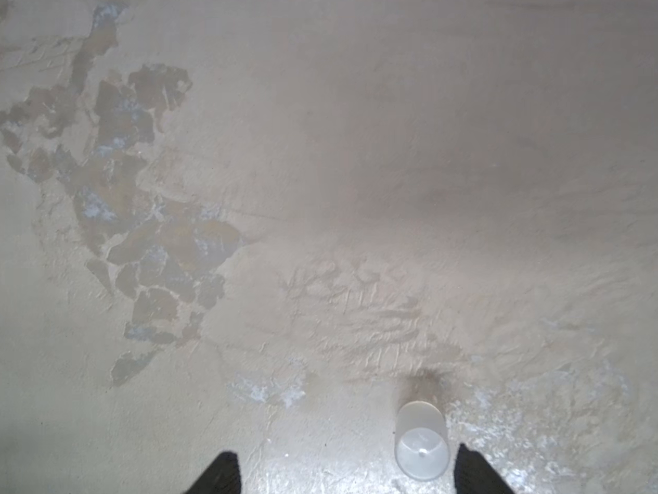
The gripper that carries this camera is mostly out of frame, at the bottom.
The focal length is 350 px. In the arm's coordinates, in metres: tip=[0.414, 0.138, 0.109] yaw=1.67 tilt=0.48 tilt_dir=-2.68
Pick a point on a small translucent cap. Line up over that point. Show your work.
Small translucent cap: at (420, 446)
Going straight down, the gripper lands at: (377, 376)
Offset right in the picture ≈ 0.022 m
Offset up in the picture ≈ -0.022 m
Picture right, in the arm's axes = (cos(yaw), sin(yaw)) = (cos(1.67), sin(1.67)) = (-0.099, 0.995)
Picture up, in the arm's axes = (-sin(yaw), cos(yaw)) = (-0.995, -0.099)
Move = offset right × picture right + offset up × picture up = 0.022 × (-0.099, 0.995) + (-0.022) × (-0.995, -0.099) = (0.020, 0.024) m
Goal = tip + move = (0.414, 0.138) + (0.020, 0.024) = (0.434, 0.162) m
Length of the move = √(0.020² + 0.024²) = 0.031 m
Lined up already (within 0.02 m)? 0.031 ≥ 0.02, so no
